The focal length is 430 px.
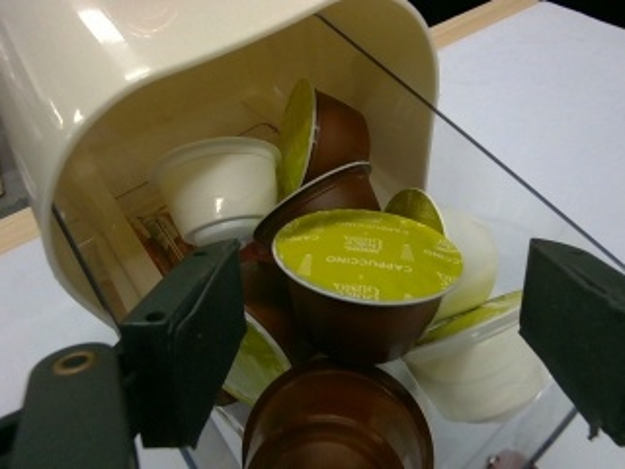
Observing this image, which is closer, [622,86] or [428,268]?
[428,268]

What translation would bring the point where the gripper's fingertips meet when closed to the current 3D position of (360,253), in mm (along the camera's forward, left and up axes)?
(-18, 9, 3)

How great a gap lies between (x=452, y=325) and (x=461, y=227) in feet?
0.104

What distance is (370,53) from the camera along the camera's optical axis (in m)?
0.156

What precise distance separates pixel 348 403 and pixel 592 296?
0.164 ft

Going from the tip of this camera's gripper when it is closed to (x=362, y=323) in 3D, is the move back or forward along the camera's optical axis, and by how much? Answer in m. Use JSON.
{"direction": "back", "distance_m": 0.027}

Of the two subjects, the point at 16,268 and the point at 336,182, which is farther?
the point at 16,268

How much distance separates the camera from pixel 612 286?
72 millimetres

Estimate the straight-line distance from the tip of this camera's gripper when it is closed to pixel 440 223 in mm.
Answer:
27

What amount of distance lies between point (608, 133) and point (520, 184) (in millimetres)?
110

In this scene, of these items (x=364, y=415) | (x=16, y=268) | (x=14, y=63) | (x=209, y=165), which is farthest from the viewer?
(x=16, y=268)

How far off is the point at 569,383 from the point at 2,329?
36.5 cm

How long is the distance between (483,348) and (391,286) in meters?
0.047

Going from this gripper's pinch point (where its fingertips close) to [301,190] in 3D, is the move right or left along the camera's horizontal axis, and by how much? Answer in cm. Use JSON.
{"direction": "left", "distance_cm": 2.3}

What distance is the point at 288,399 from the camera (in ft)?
0.289

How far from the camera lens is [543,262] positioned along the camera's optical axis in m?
0.085

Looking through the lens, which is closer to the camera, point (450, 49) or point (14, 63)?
point (14, 63)

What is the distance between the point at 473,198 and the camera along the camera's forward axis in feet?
1.085

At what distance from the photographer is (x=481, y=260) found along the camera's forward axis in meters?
0.133

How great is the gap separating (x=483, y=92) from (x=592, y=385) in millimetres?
406

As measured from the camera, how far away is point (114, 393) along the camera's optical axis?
59 mm

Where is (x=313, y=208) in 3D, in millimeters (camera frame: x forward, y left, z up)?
(126, -1, 8)

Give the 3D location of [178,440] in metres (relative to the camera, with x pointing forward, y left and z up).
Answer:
(0.071, 0.022, -0.034)

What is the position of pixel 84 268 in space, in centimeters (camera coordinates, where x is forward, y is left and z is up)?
(11.5, 5.9, -0.9)

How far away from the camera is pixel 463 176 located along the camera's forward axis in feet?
1.141

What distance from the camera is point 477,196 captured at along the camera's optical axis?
1.086 ft

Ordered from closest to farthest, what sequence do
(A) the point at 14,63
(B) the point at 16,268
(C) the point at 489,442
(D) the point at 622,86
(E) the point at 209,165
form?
(A) the point at 14,63
(E) the point at 209,165
(C) the point at 489,442
(B) the point at 16,268
(D) the point at 622,86
